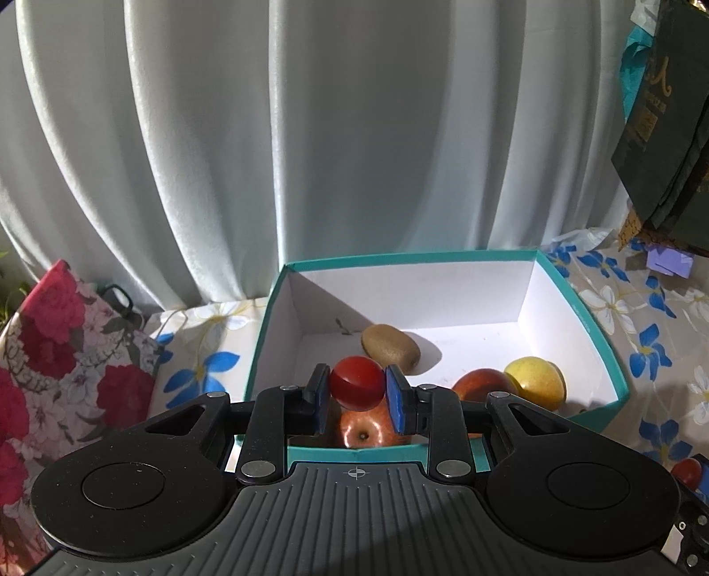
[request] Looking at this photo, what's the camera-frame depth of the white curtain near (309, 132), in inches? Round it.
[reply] Close to 13 inches.
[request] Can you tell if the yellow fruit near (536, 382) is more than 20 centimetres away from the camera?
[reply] yes
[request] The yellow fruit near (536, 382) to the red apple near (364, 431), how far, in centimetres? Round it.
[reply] Around 16 centimetres.
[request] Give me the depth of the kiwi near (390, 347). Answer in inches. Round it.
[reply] 13 inches, roughly.
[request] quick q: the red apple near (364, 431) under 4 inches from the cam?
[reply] no
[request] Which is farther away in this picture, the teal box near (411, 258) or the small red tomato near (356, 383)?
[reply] The teal box lies farther out.
